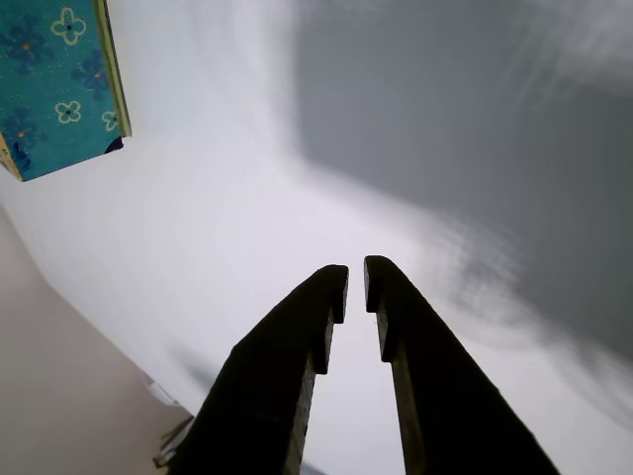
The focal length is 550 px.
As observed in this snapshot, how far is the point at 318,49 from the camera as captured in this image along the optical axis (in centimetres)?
15.5

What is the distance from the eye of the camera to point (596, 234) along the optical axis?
5.16 inches

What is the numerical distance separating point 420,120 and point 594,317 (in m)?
0.07

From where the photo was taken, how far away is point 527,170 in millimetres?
136

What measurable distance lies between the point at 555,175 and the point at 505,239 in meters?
0.03

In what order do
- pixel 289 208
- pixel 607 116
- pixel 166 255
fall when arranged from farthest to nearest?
pixel 166 255, pixel 289 208, pixel 607 116

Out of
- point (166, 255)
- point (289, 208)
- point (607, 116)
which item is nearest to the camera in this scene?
point (607, 116)

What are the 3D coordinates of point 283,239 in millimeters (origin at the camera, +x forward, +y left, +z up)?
(206, 28, -2)

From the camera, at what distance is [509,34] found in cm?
12.1

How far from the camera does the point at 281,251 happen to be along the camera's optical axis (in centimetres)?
21.0

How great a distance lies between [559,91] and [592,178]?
2.4cm

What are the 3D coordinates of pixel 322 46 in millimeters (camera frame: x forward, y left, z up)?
(154, 10, 56)

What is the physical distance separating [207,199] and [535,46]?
15.3 centimetres

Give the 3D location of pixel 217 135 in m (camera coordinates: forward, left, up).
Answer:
(0.199, 0.053, 0.038)

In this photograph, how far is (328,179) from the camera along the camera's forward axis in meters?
0.18

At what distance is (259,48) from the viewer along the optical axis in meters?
0.17

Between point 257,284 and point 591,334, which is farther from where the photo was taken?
point 257,284

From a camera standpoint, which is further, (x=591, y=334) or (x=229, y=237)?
(x=229, y=237)

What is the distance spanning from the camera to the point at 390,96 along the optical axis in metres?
0.15

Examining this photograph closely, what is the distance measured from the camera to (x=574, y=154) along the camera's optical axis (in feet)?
0.41

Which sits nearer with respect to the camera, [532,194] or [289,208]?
[532,194]

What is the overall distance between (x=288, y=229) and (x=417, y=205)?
0.193ft

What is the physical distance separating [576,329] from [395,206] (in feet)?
0.22
